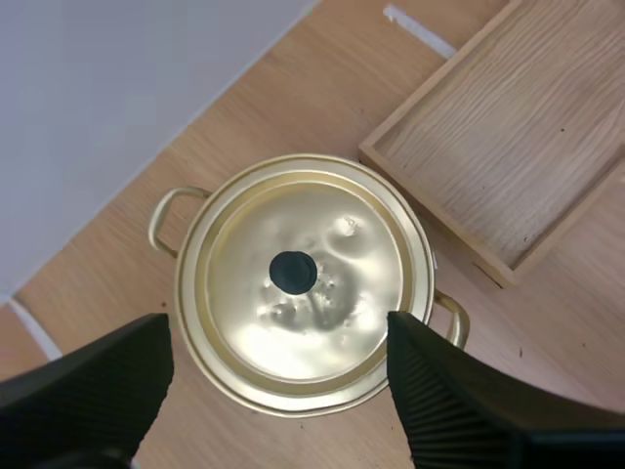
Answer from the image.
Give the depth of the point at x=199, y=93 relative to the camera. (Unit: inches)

13.7

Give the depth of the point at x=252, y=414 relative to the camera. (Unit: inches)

13.6

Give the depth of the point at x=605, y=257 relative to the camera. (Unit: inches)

12.3

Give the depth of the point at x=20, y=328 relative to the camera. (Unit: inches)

16.8

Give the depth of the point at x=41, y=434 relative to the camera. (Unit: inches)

2.6

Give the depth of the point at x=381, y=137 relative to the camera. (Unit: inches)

15.2

